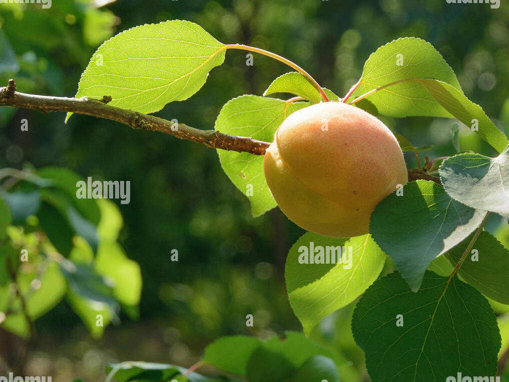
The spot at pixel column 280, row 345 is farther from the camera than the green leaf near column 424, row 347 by 17.0 cm.
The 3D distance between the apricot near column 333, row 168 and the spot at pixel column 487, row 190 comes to 5.5 cm.
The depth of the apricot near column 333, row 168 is 37.3 cm.
